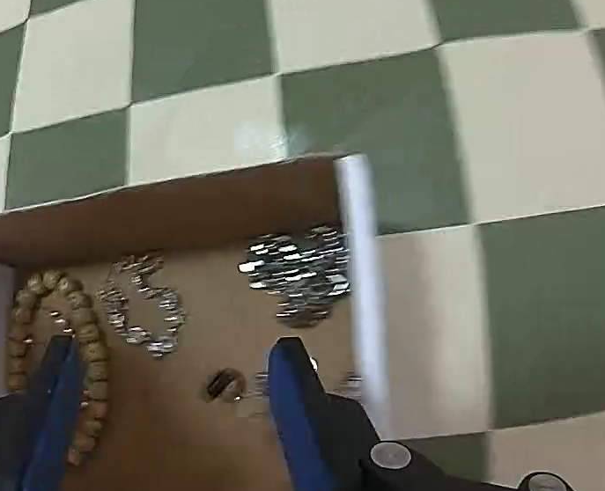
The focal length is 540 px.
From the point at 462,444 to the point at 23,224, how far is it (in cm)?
18.9

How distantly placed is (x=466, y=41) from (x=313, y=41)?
0.235 feet

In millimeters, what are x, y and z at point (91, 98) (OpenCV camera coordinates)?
(-108, -77, 259)

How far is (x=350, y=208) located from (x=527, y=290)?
98 millimetres

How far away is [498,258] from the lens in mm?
207

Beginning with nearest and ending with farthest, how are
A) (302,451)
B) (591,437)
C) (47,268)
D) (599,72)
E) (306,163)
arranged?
(302,451) → (306,163) → (591,437) → (599,72) → (47,268)

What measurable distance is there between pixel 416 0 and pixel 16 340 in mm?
251

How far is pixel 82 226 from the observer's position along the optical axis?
19.0cm

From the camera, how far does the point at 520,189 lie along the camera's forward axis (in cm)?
21.0

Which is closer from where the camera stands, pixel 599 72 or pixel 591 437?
pixel 591 437

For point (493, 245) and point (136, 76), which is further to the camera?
point (136, 76)

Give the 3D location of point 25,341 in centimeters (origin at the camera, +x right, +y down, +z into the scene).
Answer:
(-13.1, 4.8, 23.3)

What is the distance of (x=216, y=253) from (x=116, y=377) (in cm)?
7.1

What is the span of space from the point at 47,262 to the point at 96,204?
0.082 metres

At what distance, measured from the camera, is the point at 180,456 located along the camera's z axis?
214 mm

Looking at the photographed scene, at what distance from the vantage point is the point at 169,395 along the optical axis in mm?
220

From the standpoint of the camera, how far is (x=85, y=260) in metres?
0.234

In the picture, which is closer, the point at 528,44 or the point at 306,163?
the point at 306,163

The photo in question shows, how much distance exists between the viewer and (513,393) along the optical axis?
0.196m

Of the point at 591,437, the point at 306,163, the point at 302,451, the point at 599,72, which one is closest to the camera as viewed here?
the point at 302,451

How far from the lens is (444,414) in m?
0.199

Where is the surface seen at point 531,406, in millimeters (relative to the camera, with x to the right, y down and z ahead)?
(92, 62, 193)

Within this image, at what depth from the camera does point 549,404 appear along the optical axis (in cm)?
19.2
